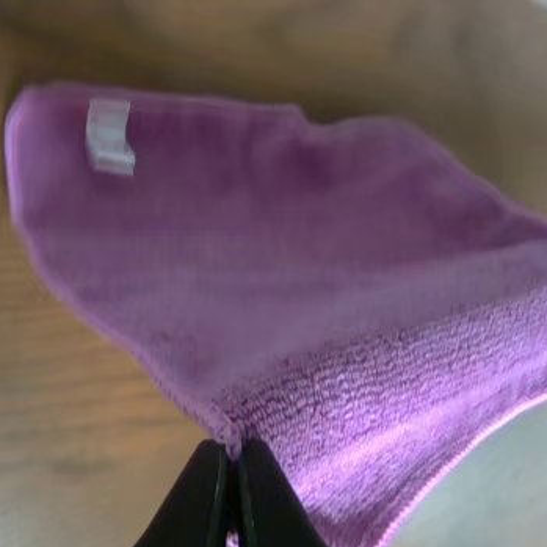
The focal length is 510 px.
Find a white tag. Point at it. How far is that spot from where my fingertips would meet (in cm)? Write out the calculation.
Where the fingertips would meet: at (222, 463), depth: about 9.5 cm
White tag: at (110, 132), depth: about 25.8 cm
Ahead = object depth - fingertip depth = 25.8 - 9.5 = 16.3 cm
Right of the fingertips: about -5.9 cm
Down from the fingertips: about -11.0 cm
Distance = sqrt(ahead^2 + right^2 + down^2) = sqrt(16.3^2 + (-5.9)^2 + (-11.0)^2) = 20.5 cm
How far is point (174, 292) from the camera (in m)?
0.26
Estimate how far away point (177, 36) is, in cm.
28.8
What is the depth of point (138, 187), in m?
0.27
